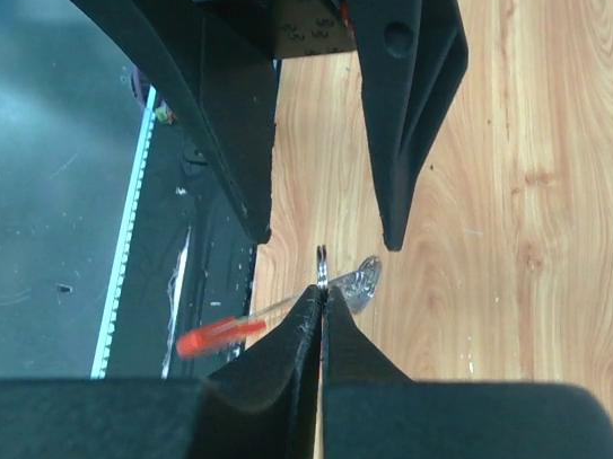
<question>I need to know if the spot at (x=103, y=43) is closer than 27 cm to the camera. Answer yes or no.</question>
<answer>no</answer>
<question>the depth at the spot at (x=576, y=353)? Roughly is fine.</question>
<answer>about 44 cm</answer>
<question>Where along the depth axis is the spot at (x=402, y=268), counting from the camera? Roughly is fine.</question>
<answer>about 47 cm</answer>
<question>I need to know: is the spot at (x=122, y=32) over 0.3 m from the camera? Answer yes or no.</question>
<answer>no</answer>
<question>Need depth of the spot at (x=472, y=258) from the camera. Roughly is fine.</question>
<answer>about 47 cm</answer>
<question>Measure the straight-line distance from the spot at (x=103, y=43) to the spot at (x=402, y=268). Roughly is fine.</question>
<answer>about 40 cm</answer>
